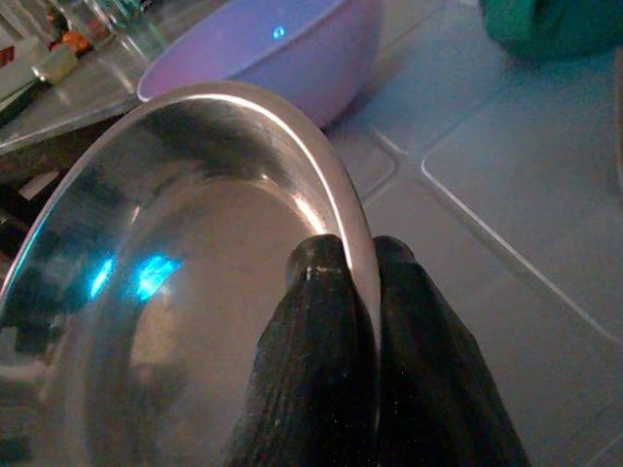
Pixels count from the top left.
The point at [565, 177] — depth? (Unit: centimeters) Reply in plain English.

About 12.8 cm from the camera.

Work out how far the point at [208, 222] is from the camera's viewpoint. (Unit: centimeters) Reply in plain English.

14.8 cm.

Give me the depth of the point at [134, 352]. (Unit: centimeters) Reply in plain English.

About 15.3 cm from the camera.

The point at [420, 290] — depth? (Unit: centimeters) Reply in plain English.

That's 6.7 cm.

Judging from the image, how far is the point at [205, 238] from the point at [134, 352]? (Unit: centimeters) Reply in plain English.

They're about 5.4 cm apart.

How far away does the point at [77, 339] sit from the point where this was shot? (Unit: centimeters) Reply in plain English.

I'd say 15.9 cm.

please estimate depth for the point at [205, 238]
(Unit: centimeters) Reply in plain English.

It's 14.7 cm away.

I'd like the distance from the camera to the point at [245, 131]. (Unit: centimeters) Reply in plain English.

Approximately 11.7 cm.

